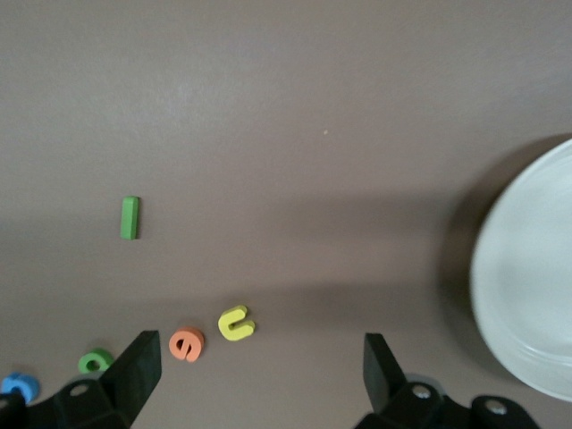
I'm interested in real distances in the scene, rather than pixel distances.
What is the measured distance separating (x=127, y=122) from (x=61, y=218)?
0.299 ft

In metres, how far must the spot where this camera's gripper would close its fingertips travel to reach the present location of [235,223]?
0.112

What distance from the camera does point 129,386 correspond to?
0.394 feet

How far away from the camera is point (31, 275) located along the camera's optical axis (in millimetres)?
271

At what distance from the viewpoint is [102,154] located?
0.252 m

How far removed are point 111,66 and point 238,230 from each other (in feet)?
0.478

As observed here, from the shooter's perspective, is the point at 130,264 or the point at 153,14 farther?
the point at 130,264

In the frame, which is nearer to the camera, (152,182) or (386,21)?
(386,21)

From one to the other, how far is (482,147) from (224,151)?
182 millimetres

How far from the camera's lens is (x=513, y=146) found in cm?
24.0

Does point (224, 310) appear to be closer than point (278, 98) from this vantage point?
No

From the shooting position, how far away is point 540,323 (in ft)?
0.840

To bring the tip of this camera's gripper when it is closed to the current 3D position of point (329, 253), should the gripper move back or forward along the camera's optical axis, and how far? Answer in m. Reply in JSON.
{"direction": "forward", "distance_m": 0.095}

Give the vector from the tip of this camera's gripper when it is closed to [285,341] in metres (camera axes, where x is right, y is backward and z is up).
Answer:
(0.009, -0.110, -0.040)

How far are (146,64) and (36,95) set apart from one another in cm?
8.4

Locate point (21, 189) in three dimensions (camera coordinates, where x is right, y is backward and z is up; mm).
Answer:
(-202, -259, 20)

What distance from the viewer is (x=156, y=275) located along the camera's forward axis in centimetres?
26.7

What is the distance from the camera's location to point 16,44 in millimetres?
240

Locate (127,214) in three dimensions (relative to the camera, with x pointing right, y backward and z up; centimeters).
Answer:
(-11.7, -25.1, 0.1)

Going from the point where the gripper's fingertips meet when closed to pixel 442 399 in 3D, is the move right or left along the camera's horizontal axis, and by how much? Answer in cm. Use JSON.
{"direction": "right", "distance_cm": 5.7}

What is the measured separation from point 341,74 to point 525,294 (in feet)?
0.683

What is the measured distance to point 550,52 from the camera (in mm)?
228

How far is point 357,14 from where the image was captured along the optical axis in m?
0.229

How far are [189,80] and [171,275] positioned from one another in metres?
0.145

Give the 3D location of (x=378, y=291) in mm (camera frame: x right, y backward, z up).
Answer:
(69, -263, -58)
